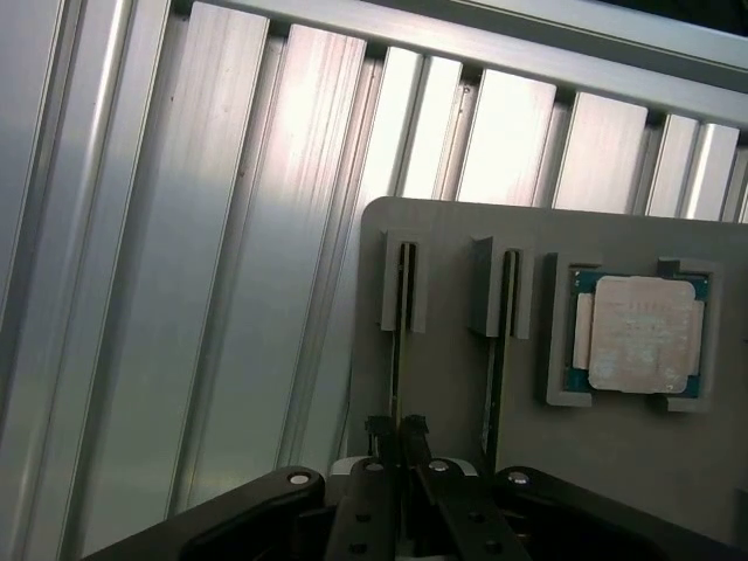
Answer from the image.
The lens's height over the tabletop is 19 cm.
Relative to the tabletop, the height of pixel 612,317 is 2 cm.
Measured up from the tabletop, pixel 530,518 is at 9 cm.
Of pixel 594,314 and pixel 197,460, pixel 197,460 is lower.
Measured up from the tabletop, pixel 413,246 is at 3 cm.
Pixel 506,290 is 3 cm above the tabletop.
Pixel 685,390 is 2 cm above the tabletop.
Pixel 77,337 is 0 cm above the tabletop.
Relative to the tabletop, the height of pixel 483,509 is 10 cm.
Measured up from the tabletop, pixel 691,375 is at 2 cm.
